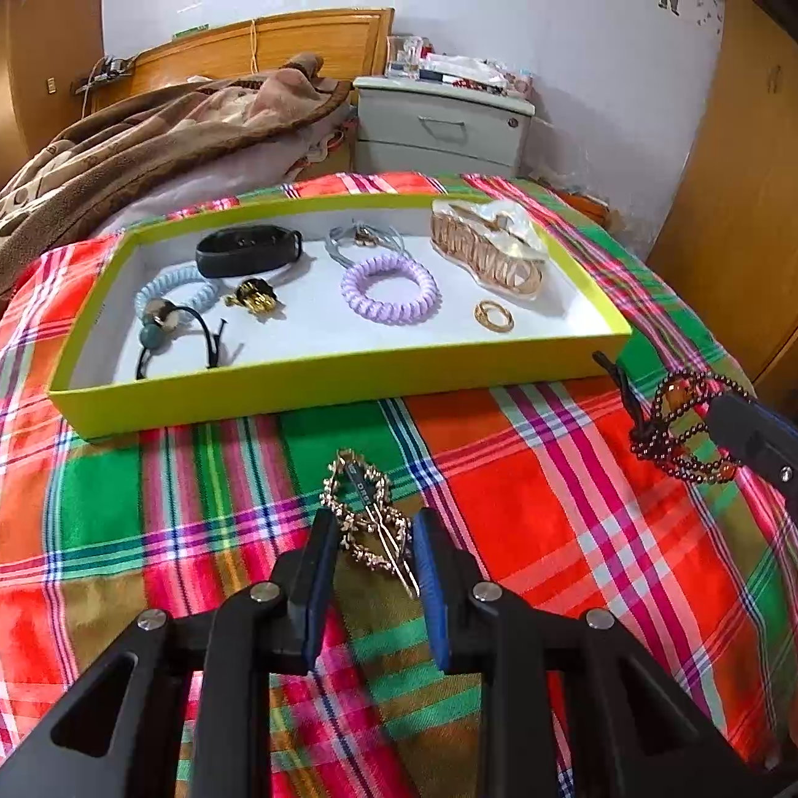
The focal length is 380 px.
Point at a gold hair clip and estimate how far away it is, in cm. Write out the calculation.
Position in the image: (371, 522)
Endpoints: (335, 456), (402, 586)
Size in the image = sqrt((402 - 335)^2 + (586 - 456)^2) = 146 px
Physical size: about 5.3 cm
Distance = focal length * physical size / size in the image = 380 * 5.3 / 146 = 13.8 cm
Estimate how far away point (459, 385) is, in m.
0.163
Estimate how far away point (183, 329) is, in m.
0.180
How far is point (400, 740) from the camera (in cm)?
8.8
